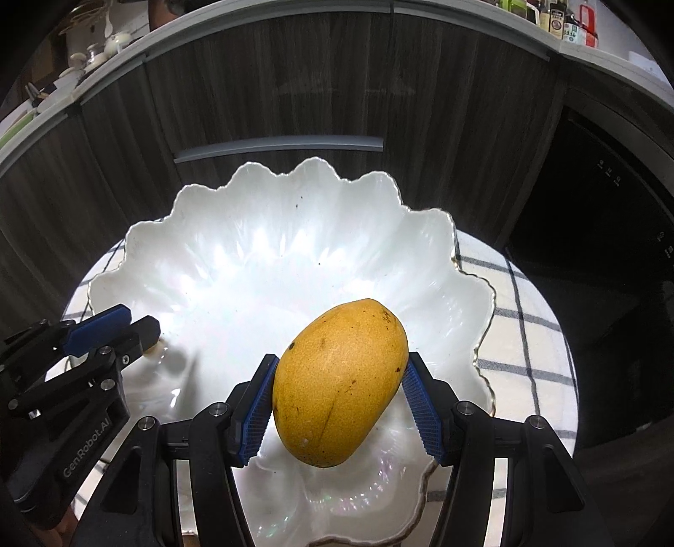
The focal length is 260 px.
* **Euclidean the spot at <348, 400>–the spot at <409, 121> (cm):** 58
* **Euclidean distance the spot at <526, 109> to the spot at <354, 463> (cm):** 70
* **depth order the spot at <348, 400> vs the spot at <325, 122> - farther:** spot at <325, 122>
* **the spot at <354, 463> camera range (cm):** 13
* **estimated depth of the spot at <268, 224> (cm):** 23
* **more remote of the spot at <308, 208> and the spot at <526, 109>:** spot at <526, 109>
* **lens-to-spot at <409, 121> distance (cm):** 47
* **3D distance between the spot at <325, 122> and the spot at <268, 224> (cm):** 42
